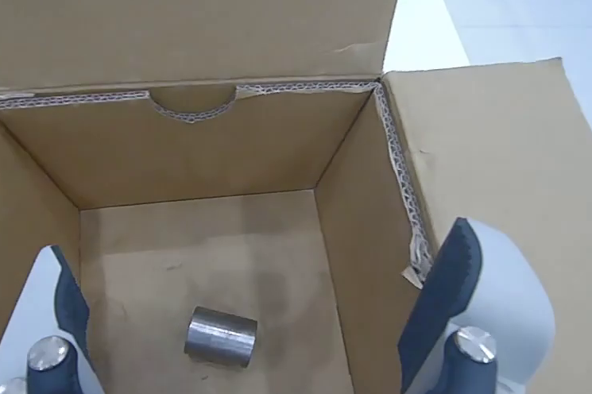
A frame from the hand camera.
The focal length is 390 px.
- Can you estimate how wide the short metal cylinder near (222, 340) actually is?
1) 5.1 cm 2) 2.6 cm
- 1)
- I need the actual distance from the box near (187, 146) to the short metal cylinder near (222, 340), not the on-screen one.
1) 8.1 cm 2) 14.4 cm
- 2)
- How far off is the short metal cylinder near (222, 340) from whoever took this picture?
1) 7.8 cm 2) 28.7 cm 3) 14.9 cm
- 2)
